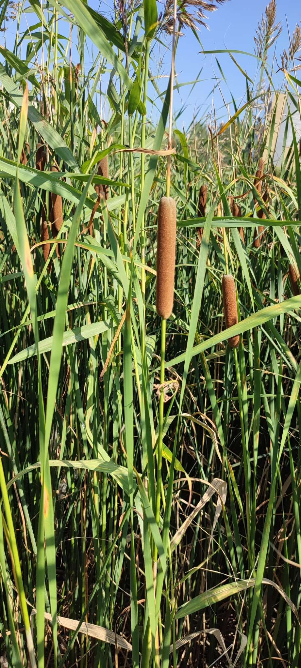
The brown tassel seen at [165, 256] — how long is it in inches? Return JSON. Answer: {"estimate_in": 6.2}
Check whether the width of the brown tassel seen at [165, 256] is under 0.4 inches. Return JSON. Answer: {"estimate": false}
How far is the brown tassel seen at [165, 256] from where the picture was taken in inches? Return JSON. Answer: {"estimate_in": 32.8}
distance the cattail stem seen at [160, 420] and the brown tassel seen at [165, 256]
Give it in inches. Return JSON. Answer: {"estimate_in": 9.1}
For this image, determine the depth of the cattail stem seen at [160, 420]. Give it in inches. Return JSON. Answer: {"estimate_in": 35.2}
